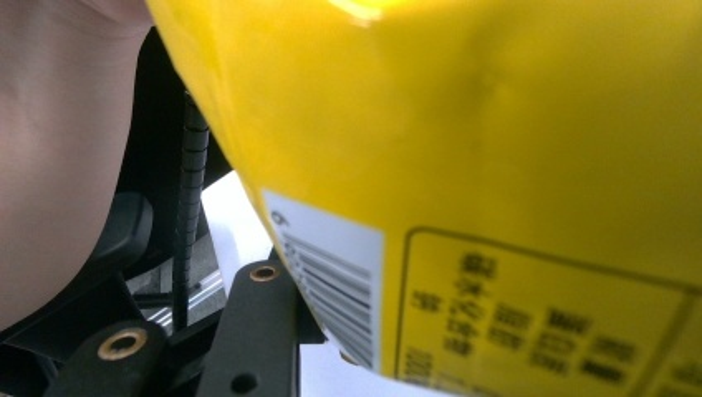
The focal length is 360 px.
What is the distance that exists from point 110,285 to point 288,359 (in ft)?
0.91

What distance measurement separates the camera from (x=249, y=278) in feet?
0.31

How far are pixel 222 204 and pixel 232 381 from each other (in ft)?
1.12

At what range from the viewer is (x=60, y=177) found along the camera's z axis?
0.17 m

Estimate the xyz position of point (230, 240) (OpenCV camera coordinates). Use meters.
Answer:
(-0.114, 0.041, 0.343)

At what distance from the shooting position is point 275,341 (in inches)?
2.91

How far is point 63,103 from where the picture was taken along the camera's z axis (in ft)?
0.49

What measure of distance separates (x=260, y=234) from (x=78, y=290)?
0.14 m

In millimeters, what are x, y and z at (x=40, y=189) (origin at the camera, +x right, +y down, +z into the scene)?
(-144, -4, 166)

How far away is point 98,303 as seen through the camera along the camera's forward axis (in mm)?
282

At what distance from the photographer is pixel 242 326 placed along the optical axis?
7.7 cm

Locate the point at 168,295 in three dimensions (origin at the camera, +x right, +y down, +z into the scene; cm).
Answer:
(-62.5, 33.4, 122.8)

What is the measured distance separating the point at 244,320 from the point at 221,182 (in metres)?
0.36

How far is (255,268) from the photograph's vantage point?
0.10 metres

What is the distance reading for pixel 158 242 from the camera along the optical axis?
119.3cm

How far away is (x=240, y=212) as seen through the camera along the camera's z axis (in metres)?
0.36

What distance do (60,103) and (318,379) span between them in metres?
0.20
